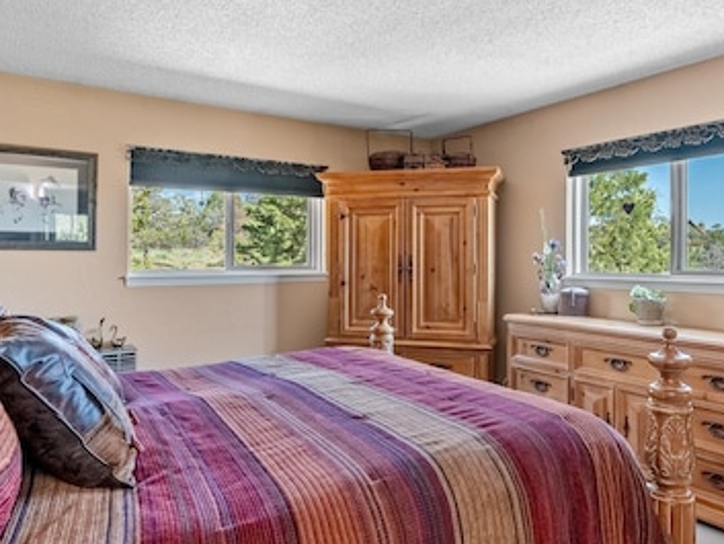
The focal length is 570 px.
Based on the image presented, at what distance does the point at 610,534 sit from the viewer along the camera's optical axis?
155 centimetres

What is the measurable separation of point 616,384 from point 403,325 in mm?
1669

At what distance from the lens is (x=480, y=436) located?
155cm

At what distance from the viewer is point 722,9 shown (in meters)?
2.37

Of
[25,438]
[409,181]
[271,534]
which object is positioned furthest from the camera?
[409,181]

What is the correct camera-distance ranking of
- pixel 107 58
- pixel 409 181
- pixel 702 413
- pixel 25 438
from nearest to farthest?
1. pixel 25 438
2. pixel 702 413
3. pixel 107 58
4. pixel 409 181

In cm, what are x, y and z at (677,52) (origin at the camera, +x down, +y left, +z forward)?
(-117, -170, 287)

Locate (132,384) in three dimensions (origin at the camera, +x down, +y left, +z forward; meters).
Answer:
(0.46, 0.91, 2.41)

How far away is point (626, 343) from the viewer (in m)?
2.87

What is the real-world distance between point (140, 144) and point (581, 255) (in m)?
3.11

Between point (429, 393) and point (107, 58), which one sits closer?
point (429, 393)

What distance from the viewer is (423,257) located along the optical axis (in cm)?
413

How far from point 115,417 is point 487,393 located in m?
1.19

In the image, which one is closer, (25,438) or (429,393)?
(25,438)

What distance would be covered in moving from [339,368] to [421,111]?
2.39 metres

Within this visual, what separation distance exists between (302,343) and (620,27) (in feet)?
10.3

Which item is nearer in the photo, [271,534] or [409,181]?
[271,534]

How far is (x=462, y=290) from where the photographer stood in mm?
4027

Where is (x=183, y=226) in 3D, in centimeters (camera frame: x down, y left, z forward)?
(-32, 125, 425)

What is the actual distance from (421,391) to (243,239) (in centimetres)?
269

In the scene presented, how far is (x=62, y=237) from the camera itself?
3.81 meters

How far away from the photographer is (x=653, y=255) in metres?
3.39

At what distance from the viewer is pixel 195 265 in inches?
169
